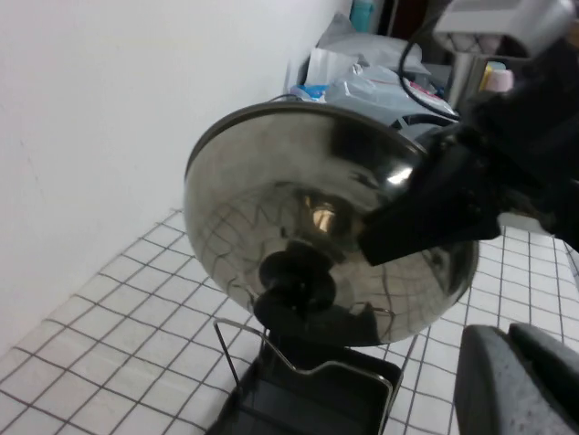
<question>Guess how far point (72, 55) is from the lens. [cm] Digits only.</question>
<answer>50.6</answer>
<question>Looking at this photo, what's the depth of point (257, 210) (cm)? Digits only.</question>
<answer>32.3</answer>
<question>Checking: how far is point (159, 331) from my camera right now (cm)? Digits only.</question>
<answer>65.0</answer>
<question>How far does point (202, 375) lie from the point of view of this shot (cm)? Digits only.</question>
<answer>59.6</answer>
<question>Camera-to-point (416, 242) range (cm)? Digits only.</question>
<answer>28.7</answer>
<question>What is the range offset of point (180, 24) behind point (88, 161) (cm)? Digits only.</question>
<answer>9.5</answer>
